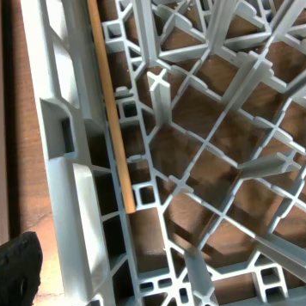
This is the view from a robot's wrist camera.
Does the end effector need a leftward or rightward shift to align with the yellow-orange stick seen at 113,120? Should be left.
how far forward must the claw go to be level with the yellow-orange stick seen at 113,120 The yellow-orange stick seen at 113,120 is 4.8 inches ahead.
